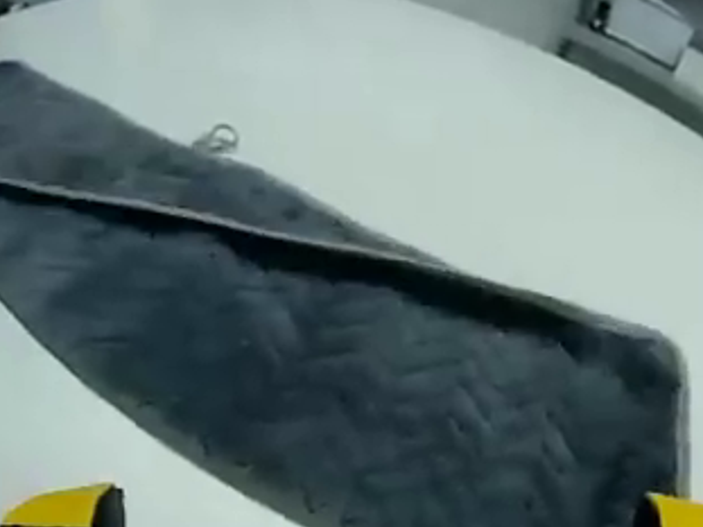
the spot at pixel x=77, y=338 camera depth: 20.3 cm
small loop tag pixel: x=215, y=136
